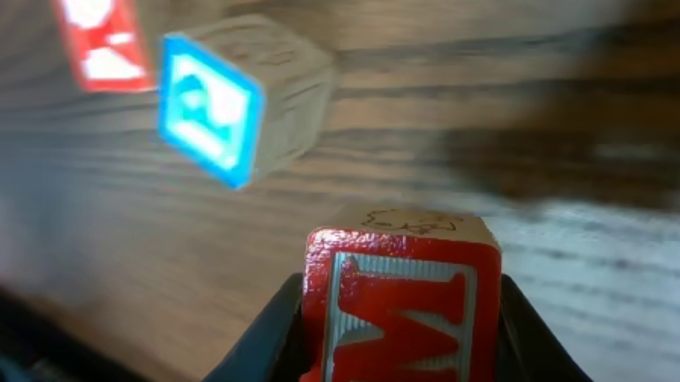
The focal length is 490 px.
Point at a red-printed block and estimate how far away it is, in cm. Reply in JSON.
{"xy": [403, 272], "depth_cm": 7.5}
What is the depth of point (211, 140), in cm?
11.7
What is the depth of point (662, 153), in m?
0.099
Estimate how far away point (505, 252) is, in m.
0.124
